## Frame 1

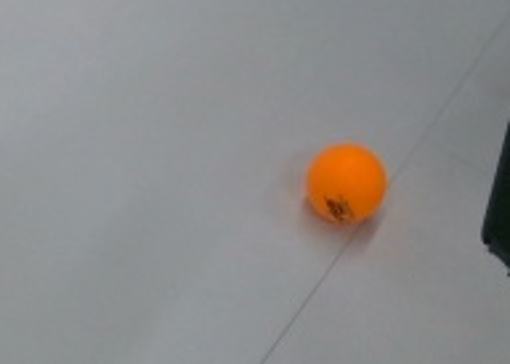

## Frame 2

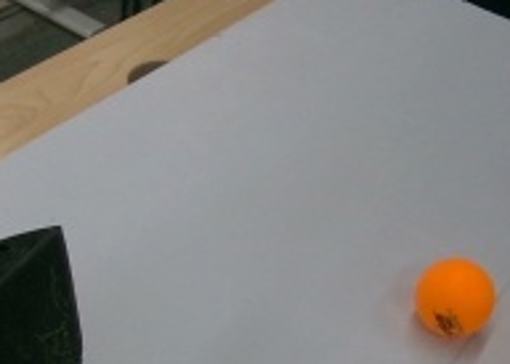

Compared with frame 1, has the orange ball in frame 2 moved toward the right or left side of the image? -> Right
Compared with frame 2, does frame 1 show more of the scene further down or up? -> Down
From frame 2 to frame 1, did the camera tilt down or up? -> Down
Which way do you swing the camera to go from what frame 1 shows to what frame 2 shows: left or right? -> Left
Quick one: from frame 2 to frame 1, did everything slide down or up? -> Up
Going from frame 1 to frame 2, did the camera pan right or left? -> Left
